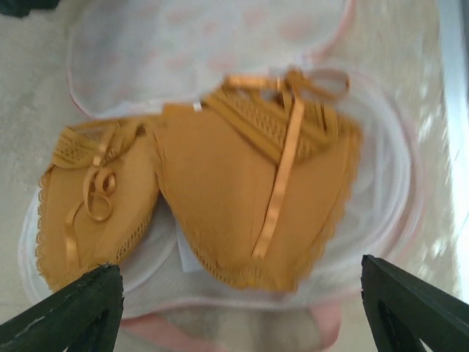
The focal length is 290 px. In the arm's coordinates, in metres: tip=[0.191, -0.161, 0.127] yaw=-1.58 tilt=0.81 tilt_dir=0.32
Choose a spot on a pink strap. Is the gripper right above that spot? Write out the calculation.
Pink strap: pixel (152, 328)
Where the gripper would land: (281, 273)
Gap right in the image ≈ -0.114 m
Gap up in the image ≈ -0.041 m
Image right, in the arm's axes = (cos(yaw), sin(yaw)) = (cos(-1.58), sin(-1.58)) = (-0.009, -1.000)
Image up, in the arm's axes = (-sin(yaw), cos(yaw)) = (1.000, -0.009)
Move = gap right × image right + gap up × image up = -0.114 × (-0.009, -1.000) + (-0.041) × (1.000, -0.009) = (-0.040, 0.114) m
Goal = tip + move = (0.191, -0.161) + (-0.040, 0.114) = (0.151, -0.047) m
Length of the move = √((-0.040)² + 0.114²) = 0.121 m
Lined up (within 0.02 m)? 0.121 ≥ 0.02, so no
